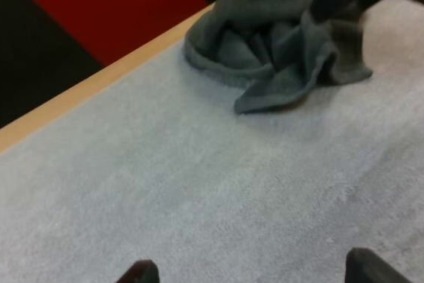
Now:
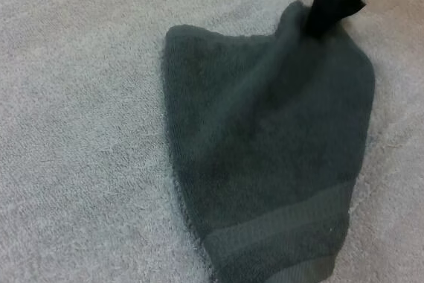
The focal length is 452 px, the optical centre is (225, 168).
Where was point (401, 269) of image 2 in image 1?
out of view
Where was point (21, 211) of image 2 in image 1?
out of view
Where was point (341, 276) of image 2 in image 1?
out of view
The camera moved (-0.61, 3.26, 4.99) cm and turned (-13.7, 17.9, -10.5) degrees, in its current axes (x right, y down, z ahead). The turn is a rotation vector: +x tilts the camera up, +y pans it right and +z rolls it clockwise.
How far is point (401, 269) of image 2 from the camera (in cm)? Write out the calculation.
Same point in image 1: out of view, so can't triangulate
Depth ≈ 35.9 cm
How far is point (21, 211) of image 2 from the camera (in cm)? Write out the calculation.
Same point in image 1: out of view, so can't triangulate
Depth ≈ 34.0 cm
